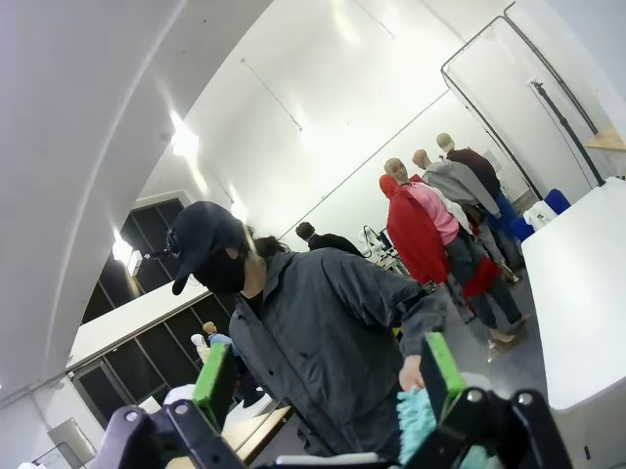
The distance from the camera to the surface at (558,398) is 0.53 m.
The distance from the camera to the surface at (144,132) is 1.86 m.
The distance from the camera to the surface at (59,134) is 1.38 m.
The distance from the camera to the surface at (46,128) is 1.29 m.
